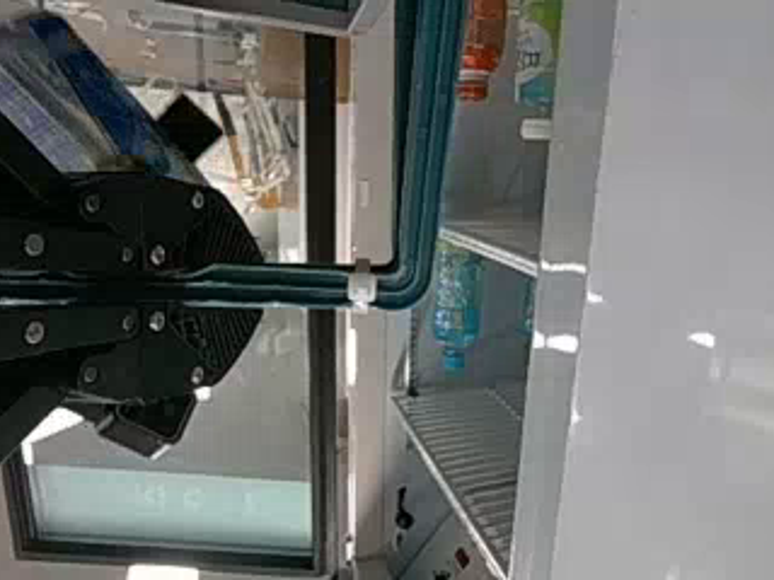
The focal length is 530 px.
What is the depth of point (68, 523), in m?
0.90
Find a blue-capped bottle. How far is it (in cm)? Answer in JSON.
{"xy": [458, 264], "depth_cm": 68.1}
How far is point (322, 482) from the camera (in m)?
0.84
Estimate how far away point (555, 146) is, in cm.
27.1
